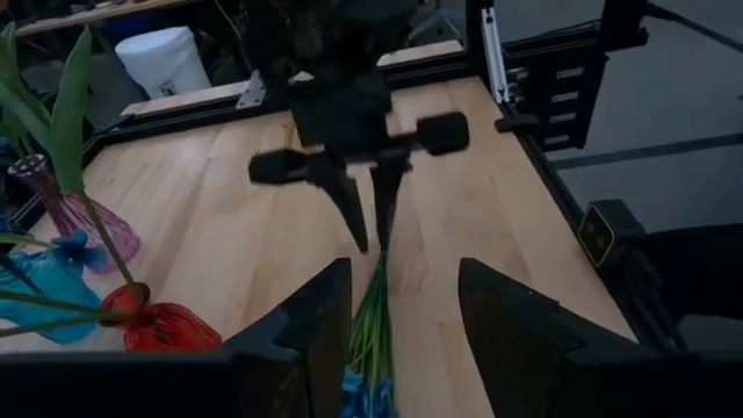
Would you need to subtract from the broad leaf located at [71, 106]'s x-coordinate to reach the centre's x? no
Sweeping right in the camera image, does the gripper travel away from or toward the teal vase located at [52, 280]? away from
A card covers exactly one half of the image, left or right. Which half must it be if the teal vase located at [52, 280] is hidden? left
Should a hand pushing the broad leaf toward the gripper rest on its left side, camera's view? yes
